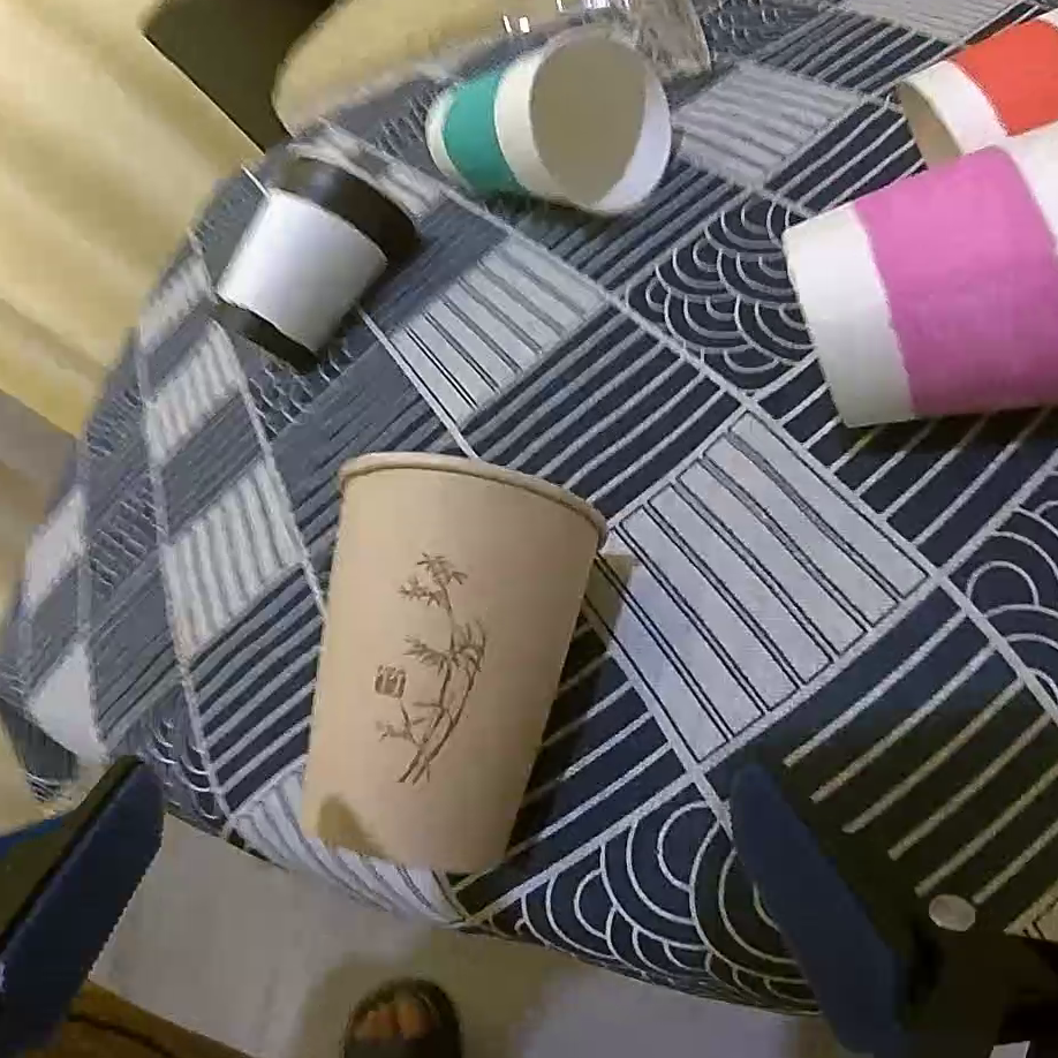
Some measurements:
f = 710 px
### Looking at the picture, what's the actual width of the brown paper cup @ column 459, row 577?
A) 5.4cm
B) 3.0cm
A) 5.4cm

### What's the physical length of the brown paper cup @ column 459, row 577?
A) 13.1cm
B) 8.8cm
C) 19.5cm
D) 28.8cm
B) 8.8cm

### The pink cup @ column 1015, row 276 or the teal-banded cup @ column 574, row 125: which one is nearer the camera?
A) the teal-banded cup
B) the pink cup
B) the pink cup

